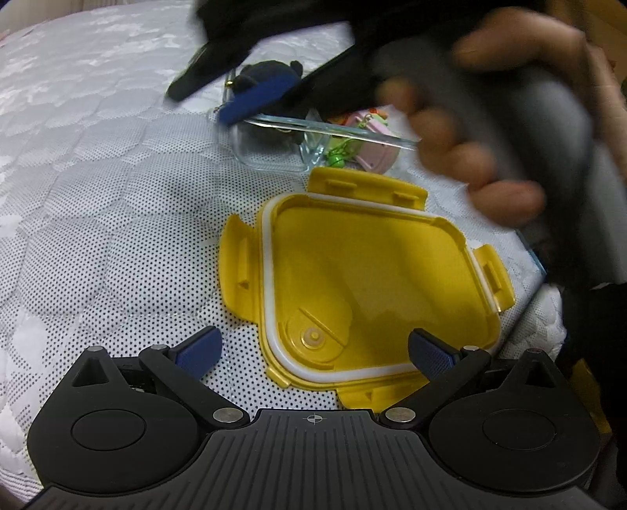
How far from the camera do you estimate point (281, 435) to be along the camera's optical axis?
55 millimetres

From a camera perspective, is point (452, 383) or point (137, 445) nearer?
point (137, 445)

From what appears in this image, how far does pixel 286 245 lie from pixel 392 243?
85 mm

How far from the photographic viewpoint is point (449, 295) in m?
0.210

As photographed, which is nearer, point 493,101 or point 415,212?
point 493,101

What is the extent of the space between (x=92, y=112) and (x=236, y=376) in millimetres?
308

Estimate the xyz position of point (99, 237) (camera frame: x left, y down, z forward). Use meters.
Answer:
(0.138, -0.014, 0.152)

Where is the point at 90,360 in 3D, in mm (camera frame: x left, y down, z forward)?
(74, 34, 72)

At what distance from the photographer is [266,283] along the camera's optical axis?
0.163m

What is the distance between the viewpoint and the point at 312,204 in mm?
217

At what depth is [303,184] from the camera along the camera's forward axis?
23.6 cm

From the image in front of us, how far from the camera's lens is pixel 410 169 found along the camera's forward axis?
0.307 m

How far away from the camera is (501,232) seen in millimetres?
303

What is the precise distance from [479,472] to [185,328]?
145 mm

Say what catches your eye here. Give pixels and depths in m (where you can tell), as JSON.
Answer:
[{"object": "black plush", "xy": [270, 76]}, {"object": "white quilted mattress", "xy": [98, 195], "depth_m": 0.168}, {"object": "yellow lid", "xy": [372, 283], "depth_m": 0.194}, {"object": "glass container", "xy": [270, 156]}]

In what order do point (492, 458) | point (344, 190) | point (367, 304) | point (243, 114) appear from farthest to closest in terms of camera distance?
point (344, 190), point (367, 304), point (243, 114), point (492, 458)

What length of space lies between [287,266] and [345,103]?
0.104 meters

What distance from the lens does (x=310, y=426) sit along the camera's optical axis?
0.058 m
